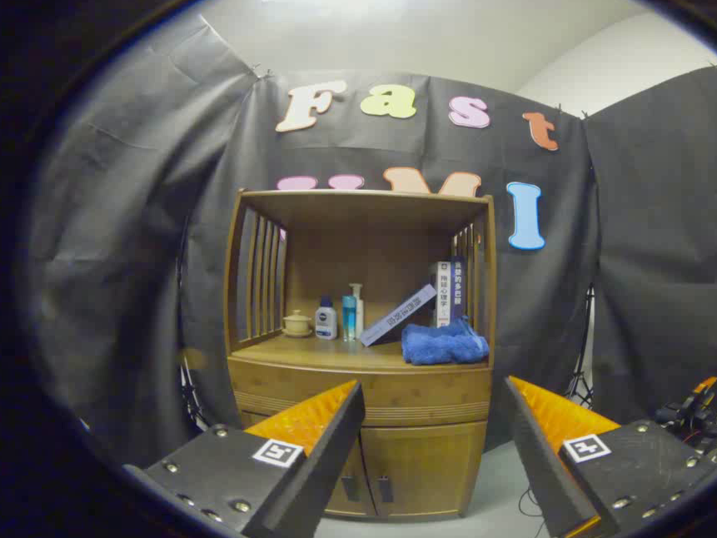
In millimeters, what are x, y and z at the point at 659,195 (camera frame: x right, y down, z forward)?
(1092, -366, 509)

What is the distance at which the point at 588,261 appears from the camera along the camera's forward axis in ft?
2.73

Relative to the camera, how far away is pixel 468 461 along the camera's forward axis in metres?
0.45

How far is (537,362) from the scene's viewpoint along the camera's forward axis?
851 mm

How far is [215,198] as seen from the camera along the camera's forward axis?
93.5 cm

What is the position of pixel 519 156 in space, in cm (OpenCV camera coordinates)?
(62.6, -55.9, 89.9)

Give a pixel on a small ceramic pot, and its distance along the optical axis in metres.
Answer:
[297, 323], 0.769 metres

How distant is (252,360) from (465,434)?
0.48 meters

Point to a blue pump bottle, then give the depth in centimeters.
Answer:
[350, 312], 78.5 centimeters

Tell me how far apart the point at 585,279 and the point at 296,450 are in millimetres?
1216

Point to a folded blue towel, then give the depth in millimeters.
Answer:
(445, 344), 479 millimeters

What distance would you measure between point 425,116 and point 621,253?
1051mm

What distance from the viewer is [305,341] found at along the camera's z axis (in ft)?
2.43

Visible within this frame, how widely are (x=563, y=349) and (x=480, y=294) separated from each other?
683 mm

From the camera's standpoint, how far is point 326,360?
0.54 meters

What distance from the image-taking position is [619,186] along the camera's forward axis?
0.72 meters

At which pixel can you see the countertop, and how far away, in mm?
(311, 354), 592 mm

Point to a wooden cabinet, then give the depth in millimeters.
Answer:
(361, 361), 538 millimeters

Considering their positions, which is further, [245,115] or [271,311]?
[245,115]

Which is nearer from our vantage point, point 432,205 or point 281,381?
point 281,381

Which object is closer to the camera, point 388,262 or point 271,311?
point 271,311

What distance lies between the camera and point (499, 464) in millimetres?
685
